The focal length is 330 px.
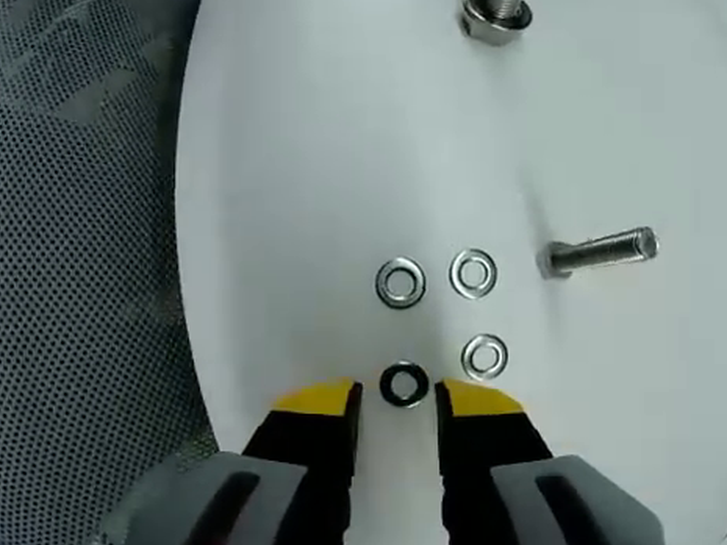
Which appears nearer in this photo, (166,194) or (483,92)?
(483,92)

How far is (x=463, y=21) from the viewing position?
0.444ft

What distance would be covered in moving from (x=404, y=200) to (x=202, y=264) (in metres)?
0.094

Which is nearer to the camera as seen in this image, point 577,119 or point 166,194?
point 577,119

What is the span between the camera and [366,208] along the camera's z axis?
5.26 inches

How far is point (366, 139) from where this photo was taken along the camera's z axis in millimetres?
135

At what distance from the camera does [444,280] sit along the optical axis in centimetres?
12.9

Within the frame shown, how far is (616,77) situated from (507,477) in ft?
0.689

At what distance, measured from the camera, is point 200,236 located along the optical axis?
13.9 centimetres

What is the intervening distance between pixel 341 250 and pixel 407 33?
0.118 m

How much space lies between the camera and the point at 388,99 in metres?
0.136

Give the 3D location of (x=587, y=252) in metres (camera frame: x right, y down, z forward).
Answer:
(0.076, -0.005, 0.095)

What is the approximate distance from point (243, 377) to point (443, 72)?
16.9 cm

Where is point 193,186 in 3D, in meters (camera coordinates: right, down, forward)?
(-0.083, -0.039, 0.141)

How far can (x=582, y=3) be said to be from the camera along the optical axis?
130mm

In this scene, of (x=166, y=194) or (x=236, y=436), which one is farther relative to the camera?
(x=166, y=194)

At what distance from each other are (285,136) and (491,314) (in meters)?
0.119

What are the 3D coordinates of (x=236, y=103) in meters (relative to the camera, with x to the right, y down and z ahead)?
(-0.065, -0.083, 0.142)

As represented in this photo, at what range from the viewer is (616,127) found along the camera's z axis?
0.125m

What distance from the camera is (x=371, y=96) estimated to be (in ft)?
0.447

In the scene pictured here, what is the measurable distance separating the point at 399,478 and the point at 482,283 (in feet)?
0.309
